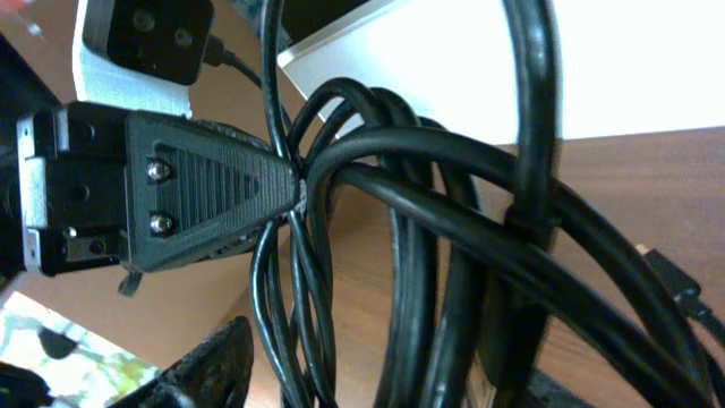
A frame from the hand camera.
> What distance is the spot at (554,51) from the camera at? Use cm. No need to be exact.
Around 6 cm.
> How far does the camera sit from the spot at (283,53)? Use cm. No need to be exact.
Close to 106 cm.
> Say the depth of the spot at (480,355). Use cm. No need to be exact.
The camera is 8 cm from the spot at (480,355).
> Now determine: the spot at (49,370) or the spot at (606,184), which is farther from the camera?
That's the spot at (49,370).
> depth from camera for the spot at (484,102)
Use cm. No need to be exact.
About 77 cm from the camera.
